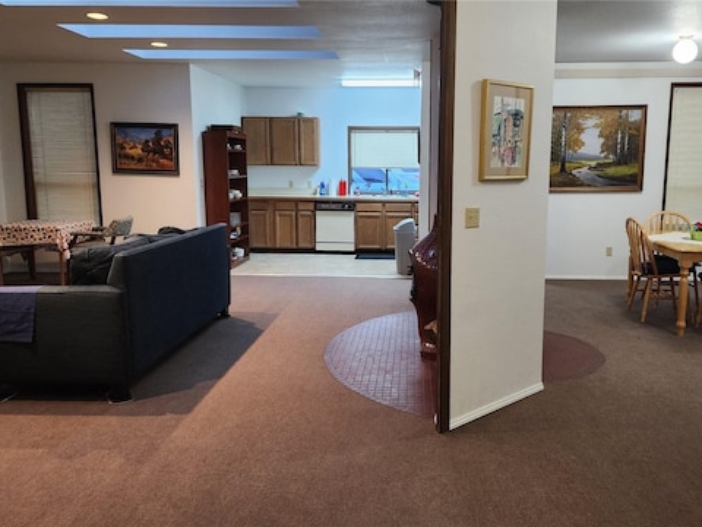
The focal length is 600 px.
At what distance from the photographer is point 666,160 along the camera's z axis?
6648 mm

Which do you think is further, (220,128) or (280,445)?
(220,128)

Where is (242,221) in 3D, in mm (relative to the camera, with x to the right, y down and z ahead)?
(-1573, -606, 8799)

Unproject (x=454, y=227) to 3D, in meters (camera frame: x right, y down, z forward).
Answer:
(0.51, -0.18, 2.90)

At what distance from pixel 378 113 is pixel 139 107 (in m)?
3.66

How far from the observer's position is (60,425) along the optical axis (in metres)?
3.21

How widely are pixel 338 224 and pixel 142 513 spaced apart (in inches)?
270

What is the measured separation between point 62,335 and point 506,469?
8.17 feet

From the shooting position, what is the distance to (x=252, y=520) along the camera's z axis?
2308 mm

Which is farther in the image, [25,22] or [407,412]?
[25,22]

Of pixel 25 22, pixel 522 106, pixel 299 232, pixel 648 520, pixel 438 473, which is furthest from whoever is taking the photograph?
pixel 299 232

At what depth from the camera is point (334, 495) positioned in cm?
246

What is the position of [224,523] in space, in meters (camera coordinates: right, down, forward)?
(-0.48, 0.98, 2.30)

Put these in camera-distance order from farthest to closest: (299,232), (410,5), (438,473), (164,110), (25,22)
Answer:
(299,232)
(164,110)
(25,22)
(410,5)
(438,473)

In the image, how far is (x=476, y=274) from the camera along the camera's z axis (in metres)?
3.06

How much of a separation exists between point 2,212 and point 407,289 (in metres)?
5.06

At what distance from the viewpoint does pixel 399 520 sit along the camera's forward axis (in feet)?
7.49

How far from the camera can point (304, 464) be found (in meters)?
2.73

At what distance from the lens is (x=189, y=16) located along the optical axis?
4.95m

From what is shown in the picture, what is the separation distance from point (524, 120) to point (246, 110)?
6.93 m

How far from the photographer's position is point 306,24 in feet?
16.5

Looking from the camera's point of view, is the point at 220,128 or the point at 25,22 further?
the point at 220,128

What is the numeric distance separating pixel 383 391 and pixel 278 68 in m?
5.06
